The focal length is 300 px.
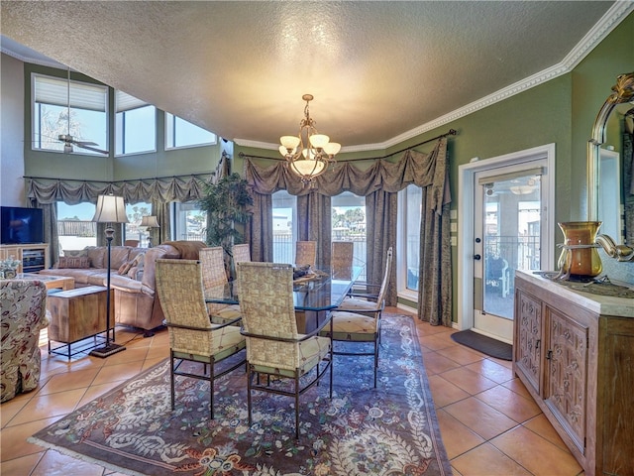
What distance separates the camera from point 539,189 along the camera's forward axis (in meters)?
2.95

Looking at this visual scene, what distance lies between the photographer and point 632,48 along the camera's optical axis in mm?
1833

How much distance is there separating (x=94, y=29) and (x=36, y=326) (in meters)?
2.25

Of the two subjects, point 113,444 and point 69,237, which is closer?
point 113,444

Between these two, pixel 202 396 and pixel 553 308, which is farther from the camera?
pixel 202 396

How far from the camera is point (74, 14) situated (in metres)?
1.95

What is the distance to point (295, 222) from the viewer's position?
5242 mm

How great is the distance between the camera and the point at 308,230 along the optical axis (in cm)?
501

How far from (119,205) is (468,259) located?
4.04 meters

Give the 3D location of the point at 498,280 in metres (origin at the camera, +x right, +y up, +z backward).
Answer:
(2.09, -0.48, -3.39)

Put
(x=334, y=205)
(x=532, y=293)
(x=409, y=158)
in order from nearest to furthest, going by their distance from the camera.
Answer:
(x=532, y=293)
(x=409, y=158)
(x=334, y=205)

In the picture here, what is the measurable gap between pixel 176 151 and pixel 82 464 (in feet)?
21.3

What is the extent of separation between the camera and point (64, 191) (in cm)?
685

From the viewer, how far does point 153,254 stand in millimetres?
3551

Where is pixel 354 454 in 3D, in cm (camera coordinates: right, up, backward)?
(20, -119, -162)

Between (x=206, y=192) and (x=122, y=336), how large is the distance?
2.26 meters

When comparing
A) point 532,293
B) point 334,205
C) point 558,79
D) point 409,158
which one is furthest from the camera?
point 334,205

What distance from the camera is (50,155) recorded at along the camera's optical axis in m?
6.86

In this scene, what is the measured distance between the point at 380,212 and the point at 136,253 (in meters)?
4.76

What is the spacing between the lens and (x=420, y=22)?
2021 mm

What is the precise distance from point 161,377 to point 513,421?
2653 millimetres

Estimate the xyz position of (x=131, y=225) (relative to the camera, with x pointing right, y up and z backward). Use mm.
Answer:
(-4604, 307, -7316)

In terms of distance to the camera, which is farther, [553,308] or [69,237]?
[69,237]
